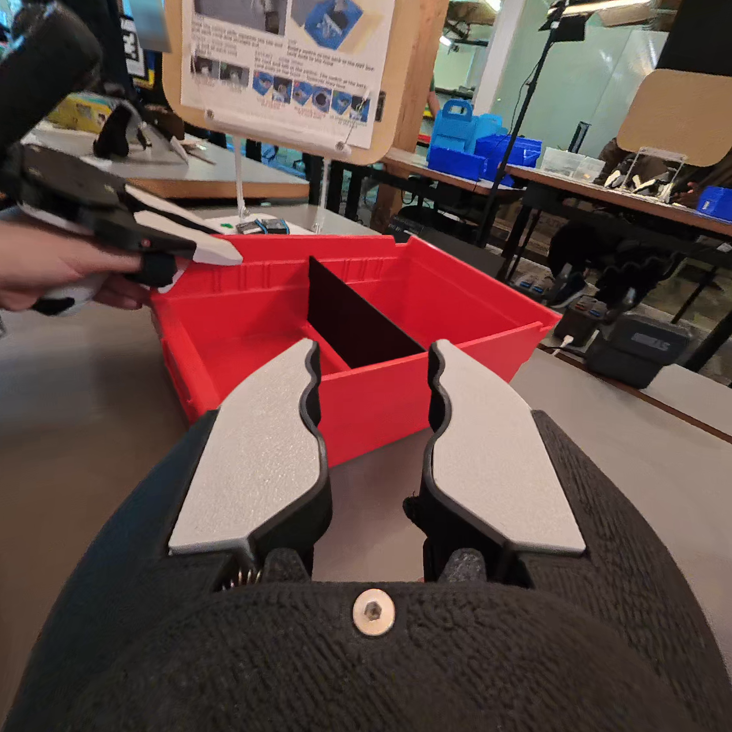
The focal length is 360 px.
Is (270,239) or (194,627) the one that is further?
(270,239)

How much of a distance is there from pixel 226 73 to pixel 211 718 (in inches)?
26.93

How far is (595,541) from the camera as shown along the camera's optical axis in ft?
0.20

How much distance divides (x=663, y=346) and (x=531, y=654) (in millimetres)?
481

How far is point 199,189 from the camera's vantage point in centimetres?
69.1

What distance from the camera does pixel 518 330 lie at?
27.0 centimetres

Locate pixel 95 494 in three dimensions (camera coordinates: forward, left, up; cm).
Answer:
(21.8, 16.0, -7.7)

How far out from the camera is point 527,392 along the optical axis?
0.39m

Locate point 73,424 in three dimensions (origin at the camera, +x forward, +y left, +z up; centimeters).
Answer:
(25.5, 20.2, -4.1)

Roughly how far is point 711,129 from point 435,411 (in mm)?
1709

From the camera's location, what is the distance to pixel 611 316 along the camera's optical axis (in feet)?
1.58

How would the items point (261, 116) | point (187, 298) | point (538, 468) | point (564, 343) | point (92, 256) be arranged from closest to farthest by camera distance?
1. point (538, 468)
2. point (92, 256)
3. point (187, 298)
4. point (564, 343)
5. point (261, 116)

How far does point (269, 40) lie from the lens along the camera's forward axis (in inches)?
19.85

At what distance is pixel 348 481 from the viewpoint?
0.26 m

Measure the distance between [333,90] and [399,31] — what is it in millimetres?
119

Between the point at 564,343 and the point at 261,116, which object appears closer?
the point at 564,343

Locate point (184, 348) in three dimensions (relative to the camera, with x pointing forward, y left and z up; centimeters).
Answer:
(23.6, 11.7, 1.1)

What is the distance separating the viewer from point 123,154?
2.266 feet

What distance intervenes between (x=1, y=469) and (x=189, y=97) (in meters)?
0.55

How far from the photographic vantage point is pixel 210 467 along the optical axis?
78mm

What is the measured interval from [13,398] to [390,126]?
1.824 feet

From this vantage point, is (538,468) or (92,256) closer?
(538,468)

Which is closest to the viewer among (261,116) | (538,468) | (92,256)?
(538,468)
